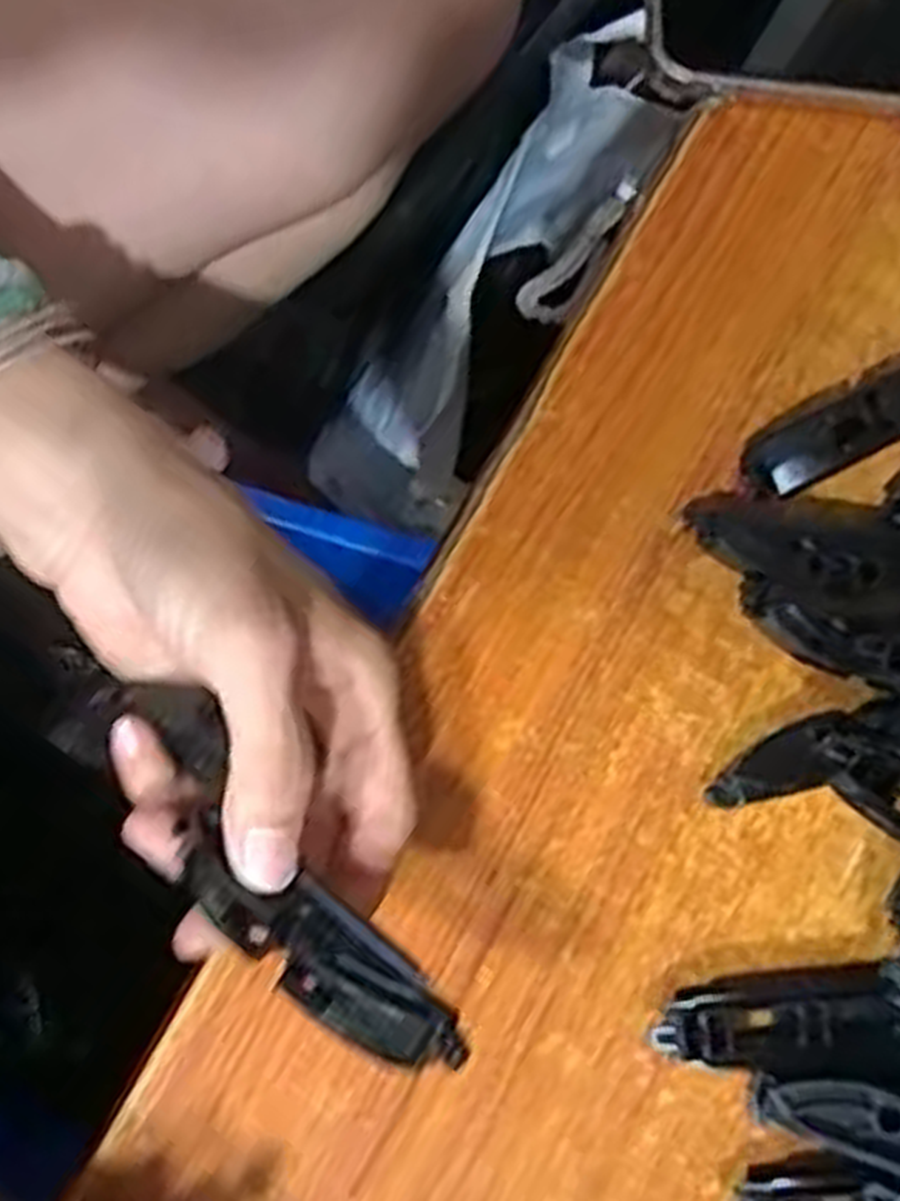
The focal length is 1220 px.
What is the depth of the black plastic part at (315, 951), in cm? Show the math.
Edges: (188, 828), (462, 1065)
Real span ≈ 7.8 cm
Span in pixels = √((462 − 188)² + (1065 − 828)²) = 362 px
Distance = focal length × real span / span in pixels = 1220 × 7.8 / 362 = 26.3 cm
